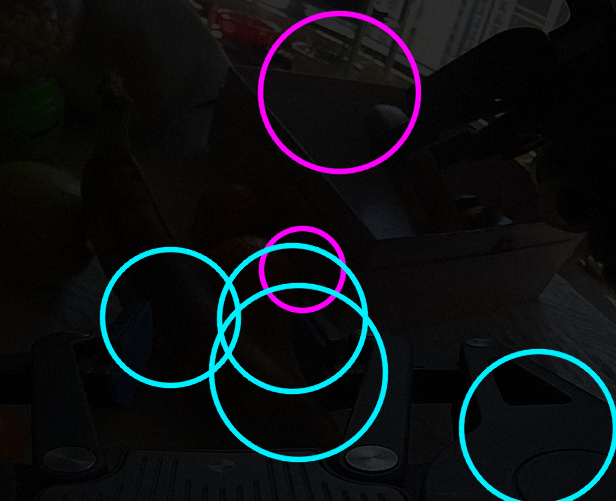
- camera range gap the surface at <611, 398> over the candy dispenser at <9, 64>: 6.6 centimetres
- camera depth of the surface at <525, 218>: 37.1 centimetres
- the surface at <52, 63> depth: 24.1 centimetres
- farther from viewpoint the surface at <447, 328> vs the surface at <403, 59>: The surface at <403, 59>
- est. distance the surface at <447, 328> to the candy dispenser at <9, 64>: 28.7 centimetres
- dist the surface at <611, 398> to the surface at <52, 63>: 40.1 centimetres
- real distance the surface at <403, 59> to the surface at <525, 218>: 202.5 centimetres
